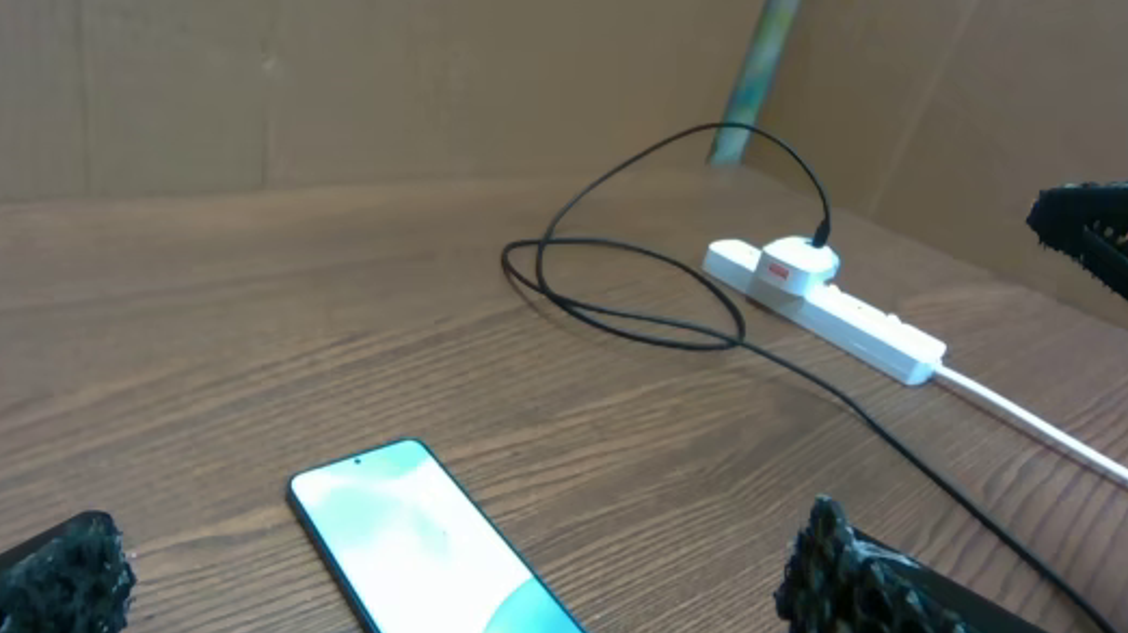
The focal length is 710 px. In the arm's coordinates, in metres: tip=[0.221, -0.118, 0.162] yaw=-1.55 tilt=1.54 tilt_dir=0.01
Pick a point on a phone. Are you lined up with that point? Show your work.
Phone: pixel (435, 575)
Spot straight below the gripper: below the picture
Error right in the picture ≈ 0.019 m
Error up in the picture ≈ 0.140 m
Picture right, in the arm's axes = (cos(yaw), sin(yaw)) = (cos(-1.55), sin(-1.55)) = (0.021, -1.000)
Picture up, in the arm's axes = (-sin(yaw), cos(yaw)) = (1.000, 0.021)
Move = error right × picture right + error up × picture up = 0.019 × (0.021, -1.000) + 0.140 × (1.000, 0.021) = (0.140, -0.016) m
Goal = tip + move = (0.221, -0.118) + (0.140, -0.016) = (0.361, -0.134) m
Distance to move = √(0.140² + (-0.016)²) = 0.141 m
Lined up (within 0.02 m)? 0.141 ≥ 0.02, so no
